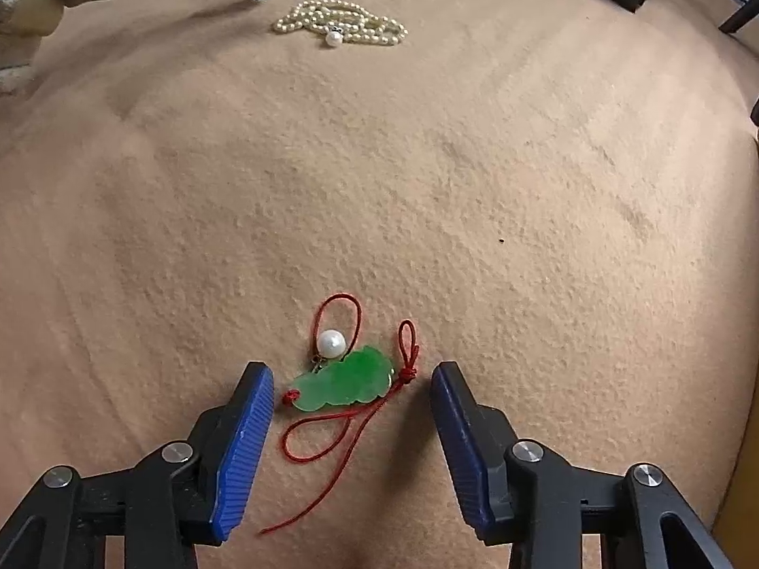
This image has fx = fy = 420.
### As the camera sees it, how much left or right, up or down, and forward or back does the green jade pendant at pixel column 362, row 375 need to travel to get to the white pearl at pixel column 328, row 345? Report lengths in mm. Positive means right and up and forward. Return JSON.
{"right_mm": -10, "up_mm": 9, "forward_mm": 4}

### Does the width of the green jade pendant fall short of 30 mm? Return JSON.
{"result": true}

